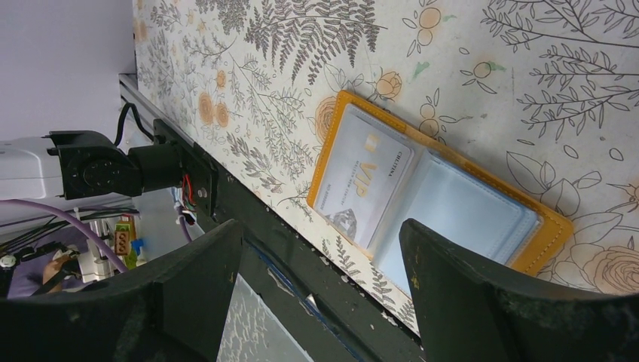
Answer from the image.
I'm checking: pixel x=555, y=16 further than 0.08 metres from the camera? yes
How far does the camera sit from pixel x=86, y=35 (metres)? 0.574 metres
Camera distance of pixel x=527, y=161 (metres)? 0.160 metres
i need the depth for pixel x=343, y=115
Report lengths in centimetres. 22.6 centimetres
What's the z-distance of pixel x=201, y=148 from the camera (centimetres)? 42.6 centimetres
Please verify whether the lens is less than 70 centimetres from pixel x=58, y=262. no
